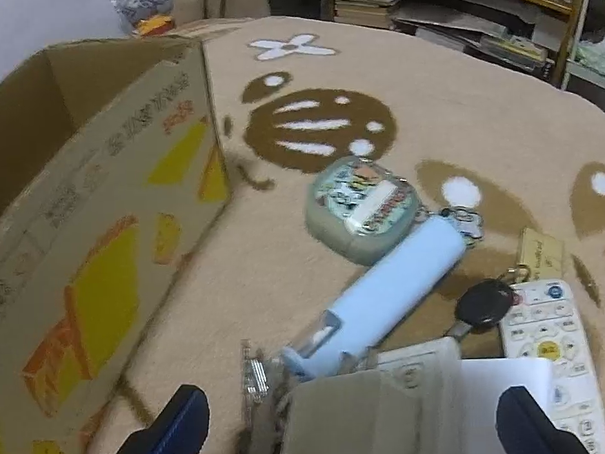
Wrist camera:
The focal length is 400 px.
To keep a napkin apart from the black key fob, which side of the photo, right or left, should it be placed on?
Left
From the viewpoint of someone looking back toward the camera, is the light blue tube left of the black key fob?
No
